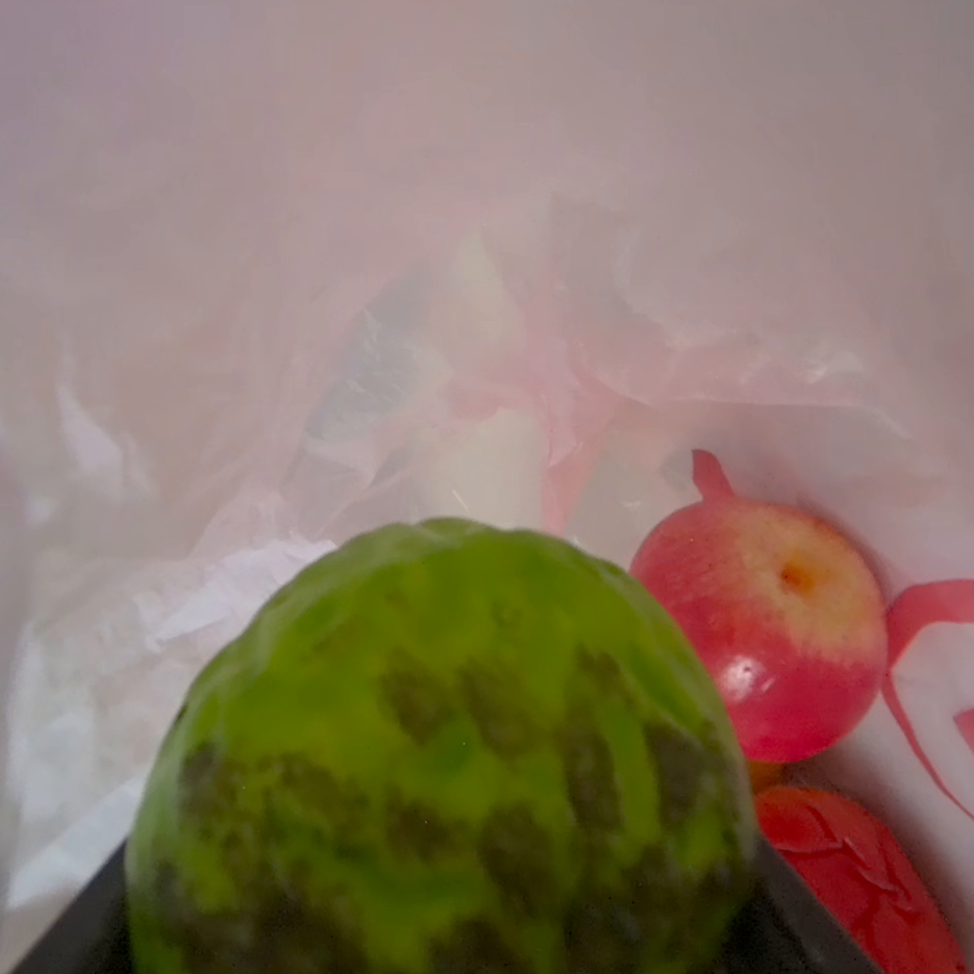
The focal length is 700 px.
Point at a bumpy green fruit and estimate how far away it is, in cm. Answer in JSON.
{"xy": [446, 820], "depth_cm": 6.1}
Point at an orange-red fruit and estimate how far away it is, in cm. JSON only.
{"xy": [821, 828], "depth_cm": 17.2}
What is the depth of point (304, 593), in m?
0.077
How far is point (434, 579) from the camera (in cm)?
7.3
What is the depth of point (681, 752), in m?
0.069
